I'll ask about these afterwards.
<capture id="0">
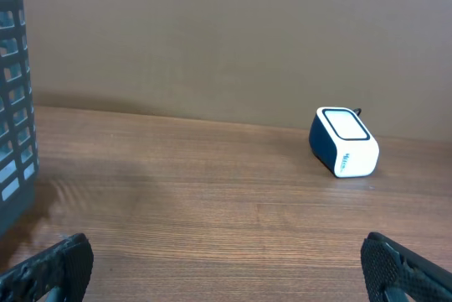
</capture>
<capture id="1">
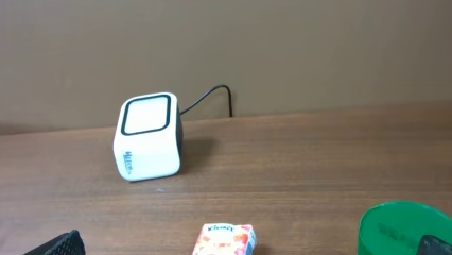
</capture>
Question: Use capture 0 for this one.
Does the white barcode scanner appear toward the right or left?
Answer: right

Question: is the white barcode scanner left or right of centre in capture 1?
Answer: left

